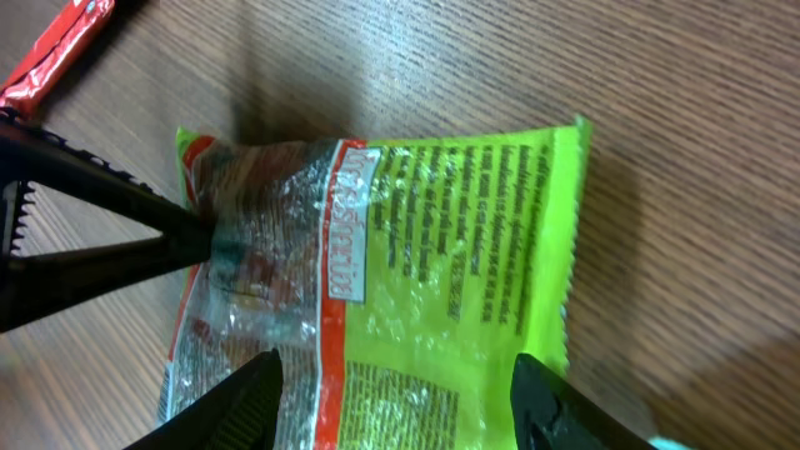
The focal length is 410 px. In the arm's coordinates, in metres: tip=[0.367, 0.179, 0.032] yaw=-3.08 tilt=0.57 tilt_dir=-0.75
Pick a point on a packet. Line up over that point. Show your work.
Packet: pixel (388, 269)
Going straight down, the gripper lands at: (428, 343)
Error right in the image ≈ -0.012 m
Error up in the image ≈ 0.021 m
Image right, in the arm's axes = (cos(yaw), sin(yaw)) = (cos(-3.08), sin(-3.08)) = (-0.998, -0.062)
Image up, in the arm's axes = (-sin(yaw), cos(yaw)) = (0.062, -0.998)
Move = error right × image right + error up × image up = -0.012 × (-0.998, -0.062) + 0.021 × (0.062, -0.998) = (0.013, -0.020) m
Goal = tip + move = (0.367, 0.179) + (0.013, -0.020) = (0.380, 0.159) m
Length of the move = √(0.013² + (-0.020)²) = 0.024 m
Already lined up (within 0.02 m)? 0.024 ≥ 0.02, so no
